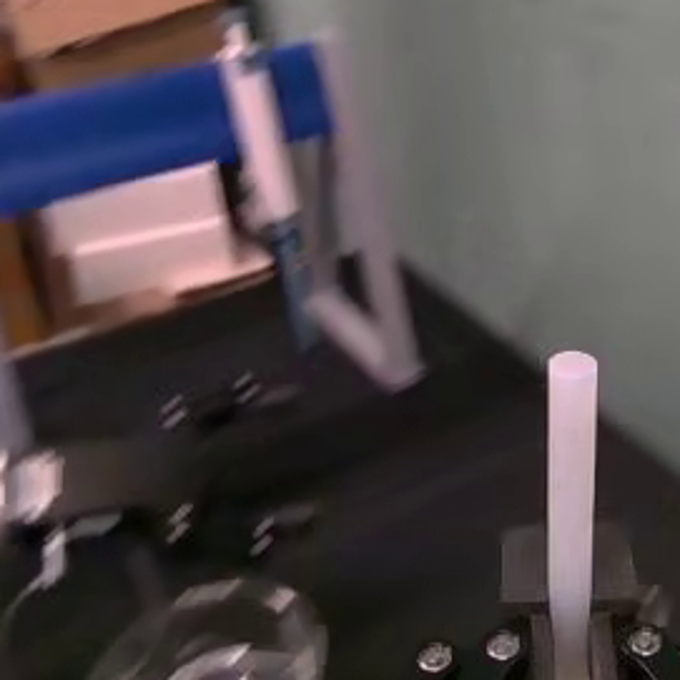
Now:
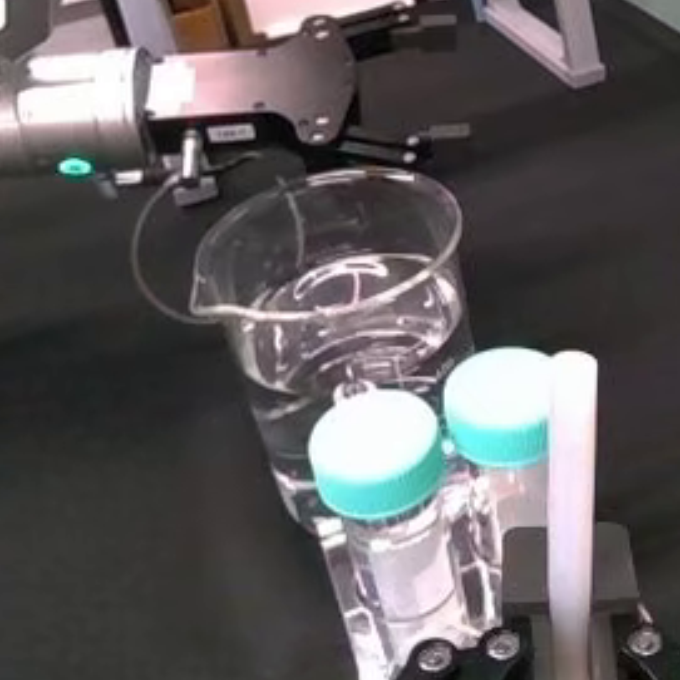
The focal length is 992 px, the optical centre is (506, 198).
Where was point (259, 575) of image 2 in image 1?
out of view
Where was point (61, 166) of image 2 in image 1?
out of view
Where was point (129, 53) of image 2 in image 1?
out of view
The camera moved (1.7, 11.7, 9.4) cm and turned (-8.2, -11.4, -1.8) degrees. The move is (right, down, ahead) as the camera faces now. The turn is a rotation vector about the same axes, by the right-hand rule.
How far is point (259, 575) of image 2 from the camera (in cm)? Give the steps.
Match in image 1: out of view, so can't triangulate
Depth: about 37.0 cm
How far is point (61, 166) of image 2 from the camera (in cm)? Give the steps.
Match in image 1: out of view, so can't triangulate
Depth: about 45.5 cm
